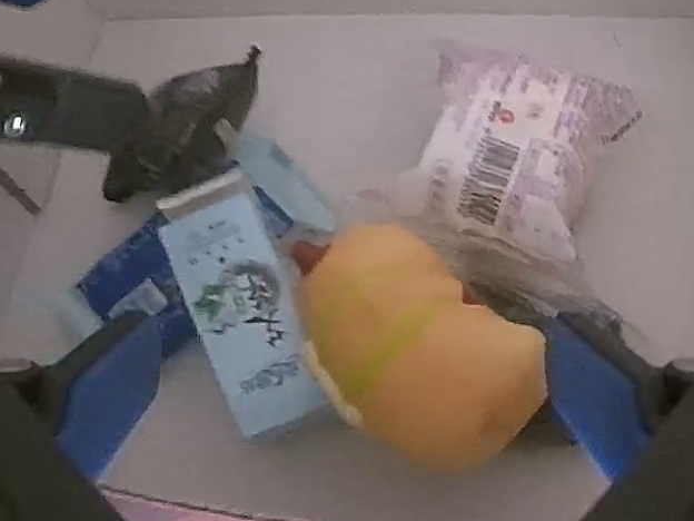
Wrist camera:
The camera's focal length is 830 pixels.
Operator: If objects in the photo were listed from top to bottom, which of the yellow plush toy or the white printed packet at pixel (513, 148) would come later?
Robot: the yellow plush toy
Operator: If this photo were flipped upside down, would the yellow plush toy appear above the white printed packet at pixel (513, 148)?
Robot: yes
Operator: Is the white printed packet at pixel (513, 148) closer to the left or right edge of the photo?
Robot: right
